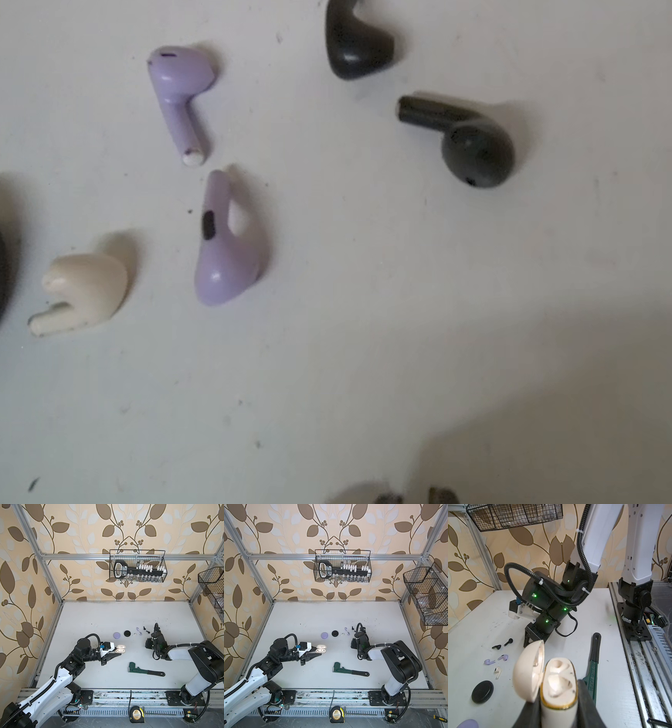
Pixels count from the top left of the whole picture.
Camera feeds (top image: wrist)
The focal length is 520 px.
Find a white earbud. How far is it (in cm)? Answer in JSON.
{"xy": [83, 286], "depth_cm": 12.7}
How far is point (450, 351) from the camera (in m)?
0.107
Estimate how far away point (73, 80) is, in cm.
16.7
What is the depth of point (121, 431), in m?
0.126
